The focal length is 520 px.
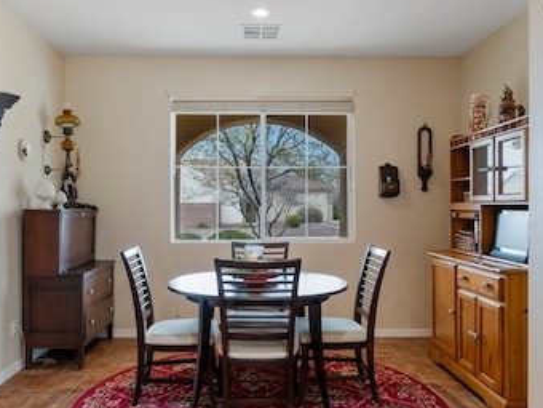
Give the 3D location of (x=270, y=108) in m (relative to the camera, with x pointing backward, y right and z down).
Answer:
(-4.99, -0.01, -0.94)

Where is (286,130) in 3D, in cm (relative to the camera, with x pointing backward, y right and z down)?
(-507, 14, -73)

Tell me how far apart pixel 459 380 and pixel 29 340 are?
321cm

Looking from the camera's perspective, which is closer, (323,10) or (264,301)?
(264,301)

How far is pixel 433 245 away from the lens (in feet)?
16.5

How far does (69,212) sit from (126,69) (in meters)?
1.59

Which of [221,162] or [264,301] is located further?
[221,162]

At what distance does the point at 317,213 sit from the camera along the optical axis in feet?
16.7

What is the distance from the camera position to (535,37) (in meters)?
2.52

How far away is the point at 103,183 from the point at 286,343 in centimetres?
278

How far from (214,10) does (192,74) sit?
4.14ft

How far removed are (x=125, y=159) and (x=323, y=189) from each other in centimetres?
194

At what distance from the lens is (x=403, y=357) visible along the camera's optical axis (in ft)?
14.3

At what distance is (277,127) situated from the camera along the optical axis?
5060 mm

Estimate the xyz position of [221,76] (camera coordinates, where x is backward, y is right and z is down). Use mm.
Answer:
(-4928, -488, -1235)

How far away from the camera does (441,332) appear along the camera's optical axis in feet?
13.3

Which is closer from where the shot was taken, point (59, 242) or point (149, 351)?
point (149, 351)

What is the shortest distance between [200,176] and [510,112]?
9.13 ft

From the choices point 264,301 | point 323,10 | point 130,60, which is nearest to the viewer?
point 264,301

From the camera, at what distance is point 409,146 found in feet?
16.5

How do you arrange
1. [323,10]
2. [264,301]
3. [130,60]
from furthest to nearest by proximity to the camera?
[130,60] → [323,10] → [264,301]

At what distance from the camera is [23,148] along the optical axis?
3.94m

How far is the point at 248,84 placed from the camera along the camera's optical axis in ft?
16.2
